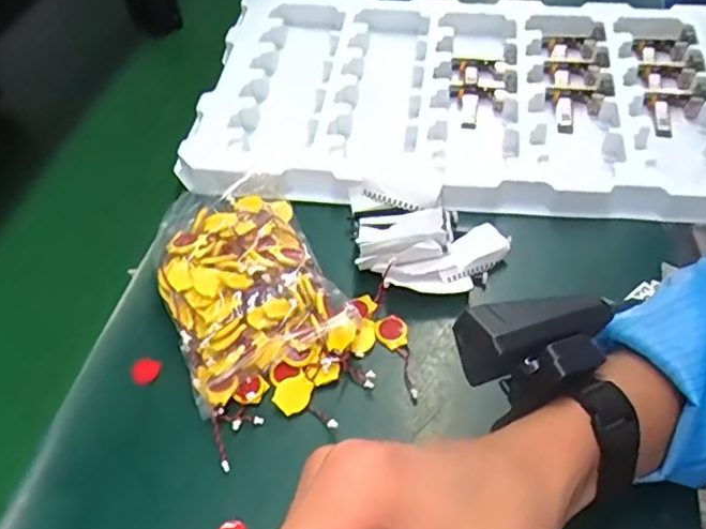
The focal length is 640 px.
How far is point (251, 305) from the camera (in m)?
0.393
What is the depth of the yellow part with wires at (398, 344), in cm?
39.7
